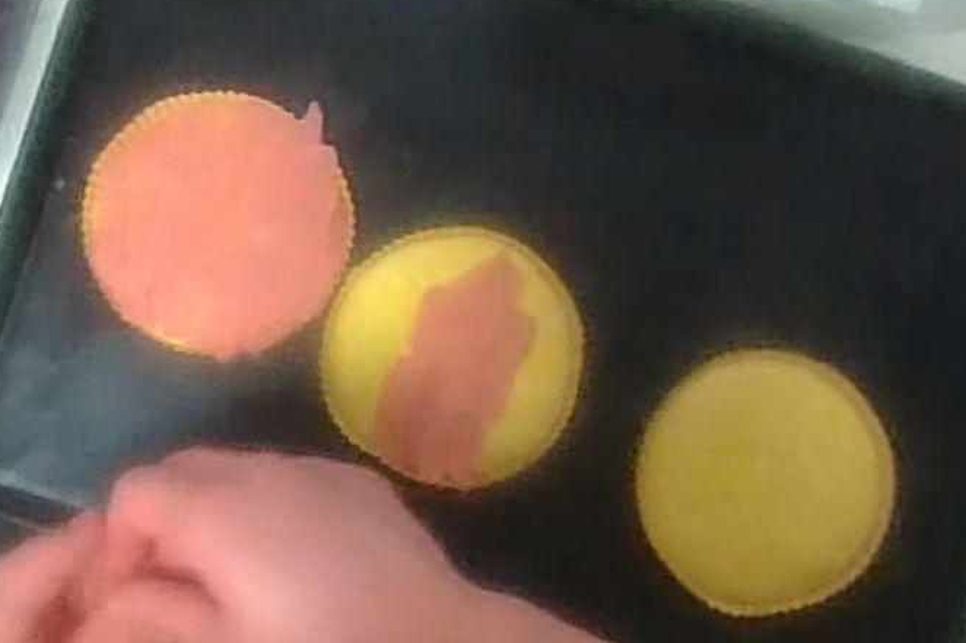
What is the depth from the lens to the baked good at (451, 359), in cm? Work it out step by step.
Edges: (318, 362), (584, 362)
Actual size across the line of sight ~ 15.3 cm
Size in pixels = 584 - 318 = 266 px
Focal length ~ 1080 px
Depth = focal length * actual size / size in pixels = 1080 * 15.3 / 266 = 62.1 cm
